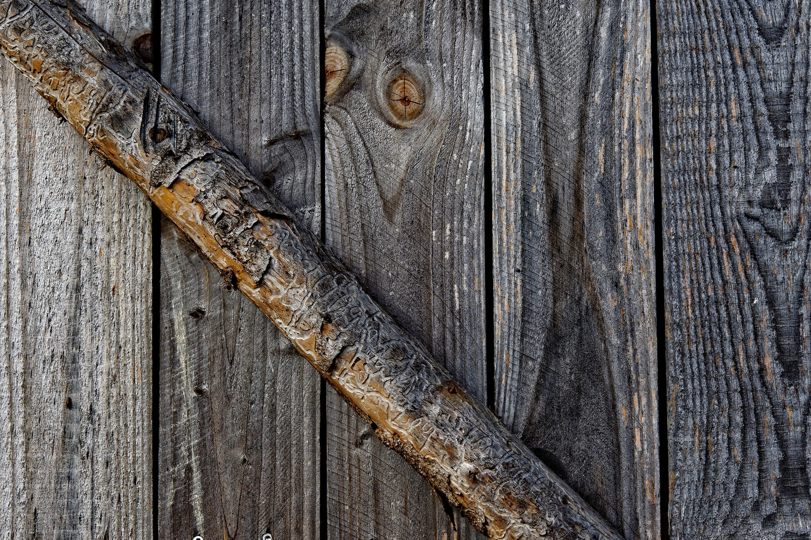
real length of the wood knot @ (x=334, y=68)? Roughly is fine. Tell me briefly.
Judging from the image, the wood knot @ (x=334, y=68) is about 5 cm long.
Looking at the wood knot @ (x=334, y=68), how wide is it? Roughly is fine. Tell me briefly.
A grasp on the wood knot @ (x=334, y=68) requires a jaw opening of about 2 cm.
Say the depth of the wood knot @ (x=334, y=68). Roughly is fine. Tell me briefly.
The distance between the lens and the wood knot @ (x=334, y=68) is 52 cm.
